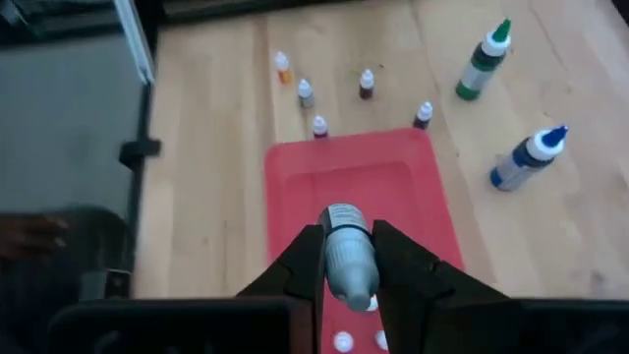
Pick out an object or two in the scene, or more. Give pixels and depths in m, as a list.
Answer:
- tray floor [394,206]: 0.388 m
- small greyish bottle [346,250]: 0.087 m

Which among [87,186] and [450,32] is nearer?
[87,186]

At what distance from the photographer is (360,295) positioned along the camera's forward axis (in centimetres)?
7.9

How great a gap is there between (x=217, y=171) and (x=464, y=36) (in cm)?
41.1

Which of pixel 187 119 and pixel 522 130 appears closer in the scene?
pixel 522 130

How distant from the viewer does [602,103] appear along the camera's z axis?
0.418 metres

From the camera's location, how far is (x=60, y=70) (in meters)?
0.512

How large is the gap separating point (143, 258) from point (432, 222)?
35.1cm

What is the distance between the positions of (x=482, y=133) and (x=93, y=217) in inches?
20.41

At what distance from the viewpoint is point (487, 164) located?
399 millimetres

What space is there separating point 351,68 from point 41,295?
1.623 feet

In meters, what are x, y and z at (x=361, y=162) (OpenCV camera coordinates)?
(0.059, -0.020, 0.412)

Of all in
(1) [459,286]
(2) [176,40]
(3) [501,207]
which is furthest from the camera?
(2) [176,40]

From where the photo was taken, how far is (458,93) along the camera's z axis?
0.439 meters

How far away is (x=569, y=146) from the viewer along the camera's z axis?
1.313 feet

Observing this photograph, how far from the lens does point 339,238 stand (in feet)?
0.304

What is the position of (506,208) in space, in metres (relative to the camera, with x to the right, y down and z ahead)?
(0.228, 0.036, 0.377)

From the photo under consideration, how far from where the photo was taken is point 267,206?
399mm
